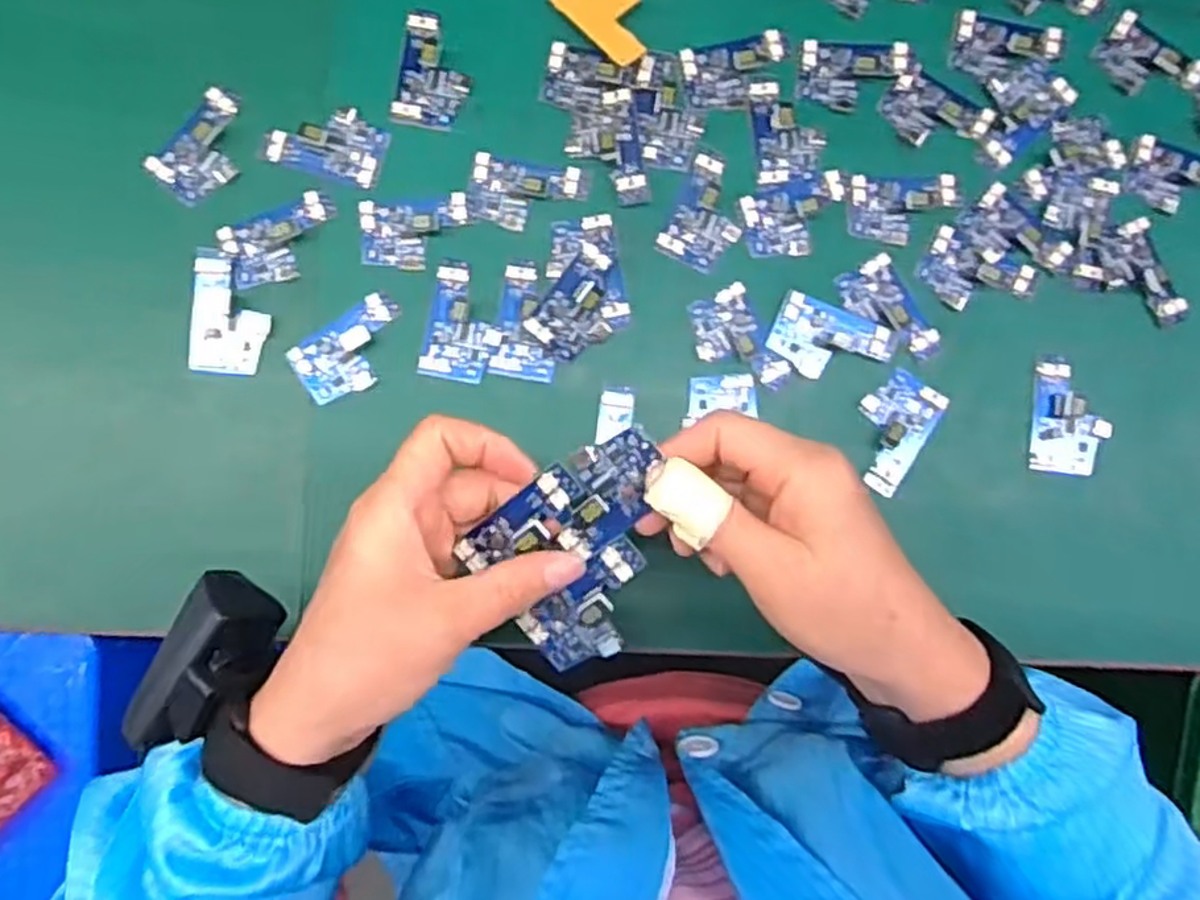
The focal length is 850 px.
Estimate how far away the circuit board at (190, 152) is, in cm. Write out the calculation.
Edge pixels: (236, 97), (160, 183)
Actual span ≈ 5.7 cm
Span in pixels = √((236 − 160)² + (183 − 97)²) = 115 px
Distance from the camera = focal length × actual span / span in pixels = 850 × 5.7 / 115 = 42.1 cm
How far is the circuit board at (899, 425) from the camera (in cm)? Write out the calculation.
Edge pixels: (931, 387), (869, 487)
Actual span ≈ 5.9 cm
Span in pixels = √((931 − 869)² + (487 − 387)²) = 118 px
Distance from the camera = focal length × actual span / span in pixels = 850 × 5.9 / 118 = 42.5 cm
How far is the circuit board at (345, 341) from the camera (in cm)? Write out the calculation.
Edge pixels: (296, 379), (398, 309)
Actual span ≈ 6.0 cm
Span in pixels = √((398 − 296)² + (379 − 309)²) = 124 px
Distance from the camera = focal length × actual span / span in pixels = 850 × 6.0 / 124 = 41.1 cm
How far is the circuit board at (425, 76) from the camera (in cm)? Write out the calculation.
Edge pixels: (430, 12), (430, 128)
Actual span ≈ 5.8 cm
Span in pixels = 128 − 12 = 116 px
Distance from the camera = focal length × actual span / span in pixels = 850 × 5.8 / 116 = 42.5 cm
